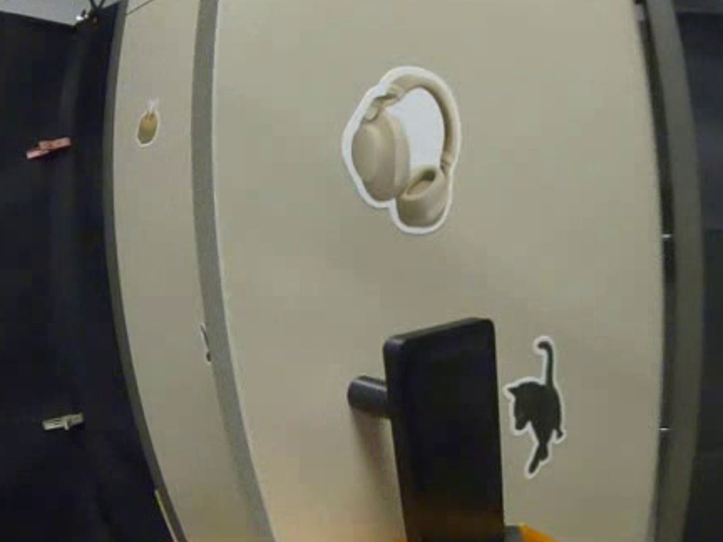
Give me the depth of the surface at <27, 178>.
approximately 102.1 cm

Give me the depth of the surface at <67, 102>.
approximately 98.5 cm

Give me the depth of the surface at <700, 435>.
approximately 62.0 cm

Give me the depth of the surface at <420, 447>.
approximately 11.1 cm

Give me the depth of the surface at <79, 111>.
approximately 97.4 cm

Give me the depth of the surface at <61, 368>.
approximately 109.6 cm

